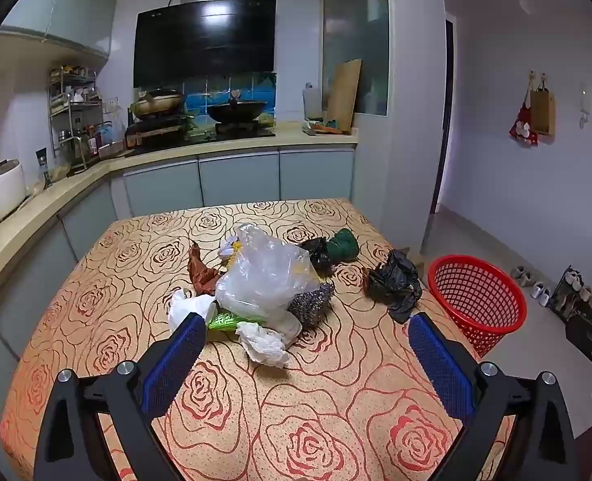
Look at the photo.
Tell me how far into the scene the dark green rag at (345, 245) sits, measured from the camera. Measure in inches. About 15.7in from the camera.
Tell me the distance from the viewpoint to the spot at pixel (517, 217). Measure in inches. Around 56.6in.
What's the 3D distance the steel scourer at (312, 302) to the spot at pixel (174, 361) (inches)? About 8.1in.
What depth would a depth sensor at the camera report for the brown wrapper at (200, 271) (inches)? I'd say 11.9in.
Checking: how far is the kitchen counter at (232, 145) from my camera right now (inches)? Approximately 39.9in.
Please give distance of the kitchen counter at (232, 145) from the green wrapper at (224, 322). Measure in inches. Around 36.6in, point to point.
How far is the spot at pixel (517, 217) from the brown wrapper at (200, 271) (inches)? My estimate is 87.5in.
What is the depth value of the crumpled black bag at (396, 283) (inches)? The camera is 12.0in from the crumpled black bag at (396, 283).
